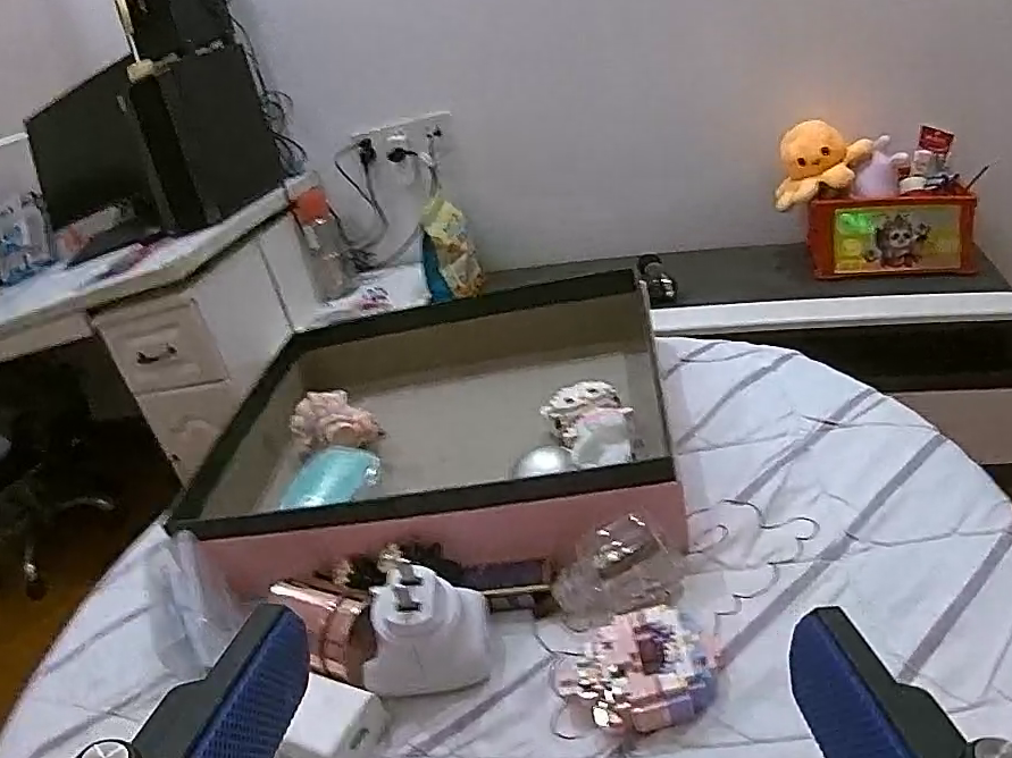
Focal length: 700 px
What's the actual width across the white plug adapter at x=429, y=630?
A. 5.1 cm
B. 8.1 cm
A

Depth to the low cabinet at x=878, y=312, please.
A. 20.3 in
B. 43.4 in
B

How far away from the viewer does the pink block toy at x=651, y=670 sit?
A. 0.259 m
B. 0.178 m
A

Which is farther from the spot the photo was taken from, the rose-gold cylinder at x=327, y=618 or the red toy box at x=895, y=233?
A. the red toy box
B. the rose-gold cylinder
A

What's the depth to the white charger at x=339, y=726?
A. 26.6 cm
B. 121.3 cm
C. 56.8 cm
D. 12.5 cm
A

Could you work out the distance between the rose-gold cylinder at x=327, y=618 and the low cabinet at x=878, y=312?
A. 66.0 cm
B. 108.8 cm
B

